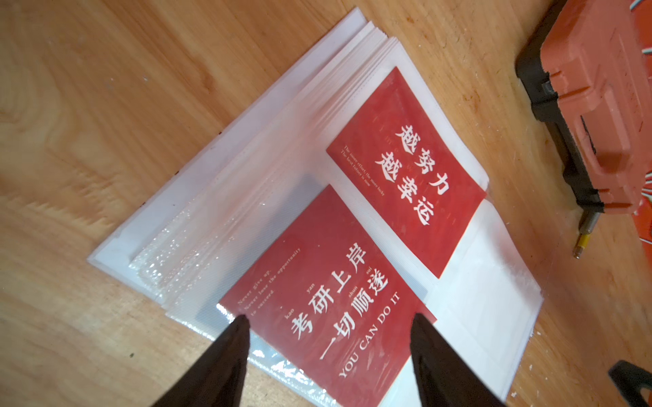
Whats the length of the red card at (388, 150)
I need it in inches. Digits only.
5.9
